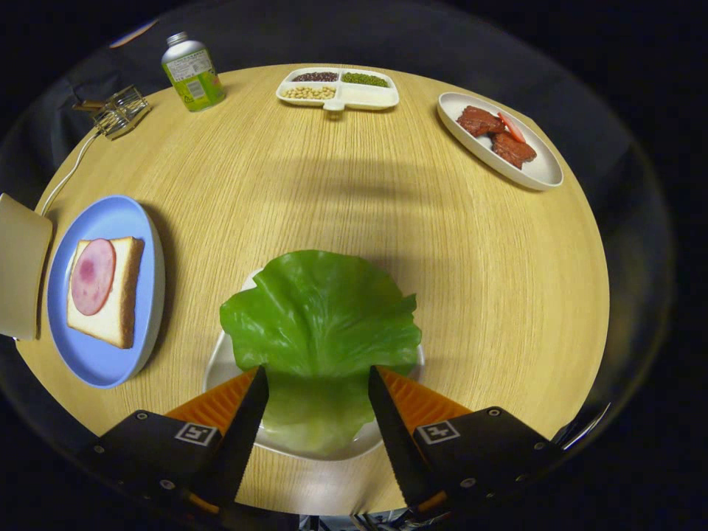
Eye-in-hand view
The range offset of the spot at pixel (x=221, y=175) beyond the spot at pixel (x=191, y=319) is 4.1 centimetres.
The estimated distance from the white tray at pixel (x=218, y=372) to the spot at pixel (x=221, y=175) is 20.3 centimetres.
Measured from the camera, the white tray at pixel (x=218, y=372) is 13.9 centimetres away.
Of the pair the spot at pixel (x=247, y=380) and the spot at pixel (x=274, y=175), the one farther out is the spot at pixel (x=274, y=175).
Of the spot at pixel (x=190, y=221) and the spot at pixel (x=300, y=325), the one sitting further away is the spot at pixel (x=190, y=221).
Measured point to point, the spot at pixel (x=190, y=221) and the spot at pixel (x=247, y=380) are 16.4 centimetres apart.
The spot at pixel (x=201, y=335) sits 15.2 centimetres from the camera.
